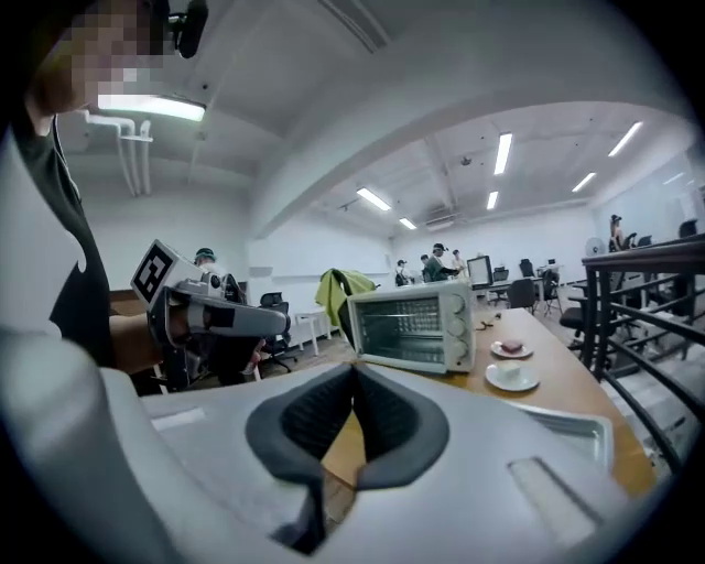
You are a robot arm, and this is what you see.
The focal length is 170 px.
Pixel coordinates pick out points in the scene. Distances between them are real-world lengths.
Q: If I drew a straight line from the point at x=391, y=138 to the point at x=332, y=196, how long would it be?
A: about 277 cm
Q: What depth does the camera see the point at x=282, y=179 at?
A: about 190 cm
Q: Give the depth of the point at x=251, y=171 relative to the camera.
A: about 228 cm
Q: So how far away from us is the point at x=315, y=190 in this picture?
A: about 168 cm
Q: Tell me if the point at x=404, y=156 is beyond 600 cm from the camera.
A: no
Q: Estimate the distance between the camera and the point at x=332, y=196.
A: about 358 cm
